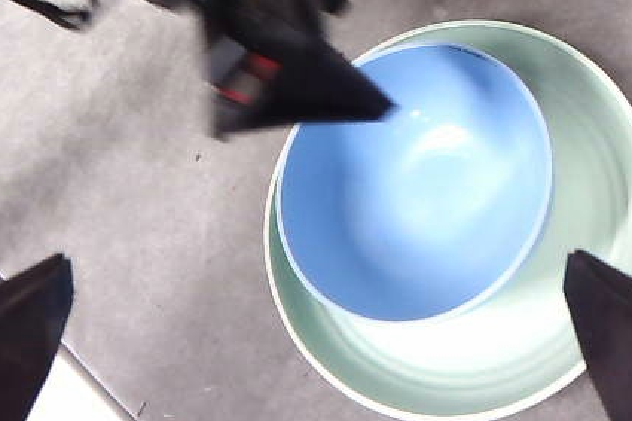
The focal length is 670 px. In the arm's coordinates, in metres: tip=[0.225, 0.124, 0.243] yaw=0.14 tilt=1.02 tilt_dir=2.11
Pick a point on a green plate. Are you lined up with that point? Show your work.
Green plate: pixel (482, 363)
Going straight down, the gripper lands at: (595, 410)
Error right in the picture ≈ -0.045 m
Error up in the picture ≈ 0.023 m
Picture right, in the arm's axes = (cos(yaw), sin(yaw)) = (cos(0.14), sin(0.14)) = (0.990, 0.140)
Picture up, in the arm's axes = (-sin(yaw), cos(yaw)) = (-0.140, 0.990)
Move = error right × picture right + error up × picture up = -0.045 × (0.990, 0.140) + 0.023 × (-0.140, 0.990) = (-0.048, 0.016) m
New position = tip + move = (0.225, 0.124) + (-0.048, 0.016) = (0.177, 0.140) m
Length of the move = √((-0.048)² + 0.016²) = 0.051 m
Lined up (within 0.02 m)? 0.051 ≥ 0.02, so no
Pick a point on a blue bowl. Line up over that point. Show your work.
Blue bowl: pixel (411, 211)
Going straight down, the gripper lands at: (595, 410)
Error right in the picture ≈ -0.072 m
Error up in the picture ≈ 0.100 m
Picture right, in the arm's axes = (cos(yaw), sin(yaw)) = (cos(0.14), sin(0.14)) = (0.990, 0.140)
Picture up, in the arm's axes = (-sin(yaw), cos(yaw)) = (-0.140, 0.990)
Move = error right × picture right + error up × picture up = -0.072 × (0.990, 0.140) + 0.100 × (-0.140, 0.990) = (-0.085, 0.089) m
New position = tip + move = (0.225, 0.124) + (-0.085, 0.089) = (0.140, 0.213) m
Length of the move = √((-0.085)² + 0.089²) = 0.123 m
Lined up to begin with (within 0.02 m)? 0.123 ≥ 0.02, so no
